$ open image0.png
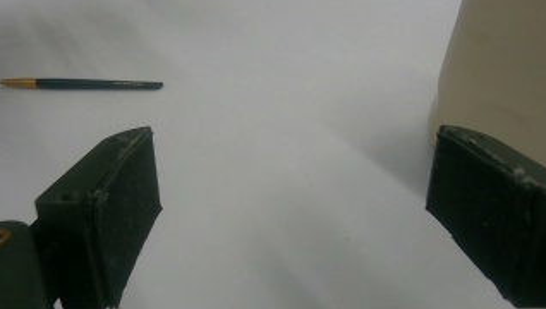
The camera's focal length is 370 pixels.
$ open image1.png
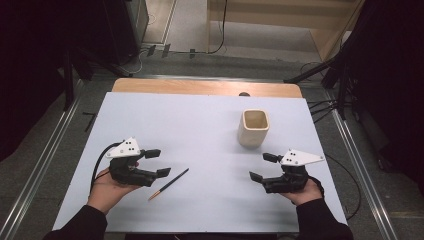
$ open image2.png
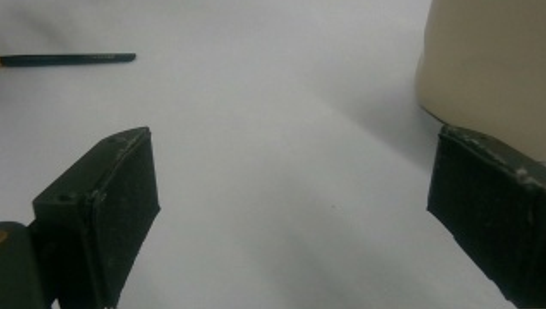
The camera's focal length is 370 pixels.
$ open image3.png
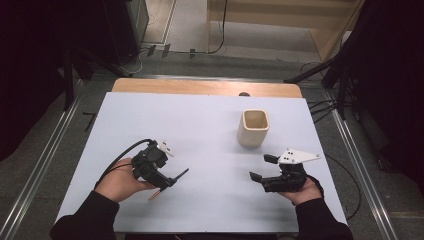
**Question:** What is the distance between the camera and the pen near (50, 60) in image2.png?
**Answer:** around 0.280 m

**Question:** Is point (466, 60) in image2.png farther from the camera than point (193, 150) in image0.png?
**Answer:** no

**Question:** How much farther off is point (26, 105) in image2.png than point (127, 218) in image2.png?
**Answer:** around 0.171 m

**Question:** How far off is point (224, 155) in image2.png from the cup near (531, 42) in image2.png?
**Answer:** around 0.147 m

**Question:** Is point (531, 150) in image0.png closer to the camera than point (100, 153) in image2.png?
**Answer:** no

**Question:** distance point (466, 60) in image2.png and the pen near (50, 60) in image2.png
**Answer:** around 0.280 m

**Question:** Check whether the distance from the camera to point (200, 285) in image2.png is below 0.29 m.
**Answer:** yes

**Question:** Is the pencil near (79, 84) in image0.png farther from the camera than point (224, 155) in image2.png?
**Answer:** yes

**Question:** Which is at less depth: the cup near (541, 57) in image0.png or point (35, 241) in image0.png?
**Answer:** point (35, 241) in image0.png

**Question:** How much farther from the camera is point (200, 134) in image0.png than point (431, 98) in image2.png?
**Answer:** 0.054 m

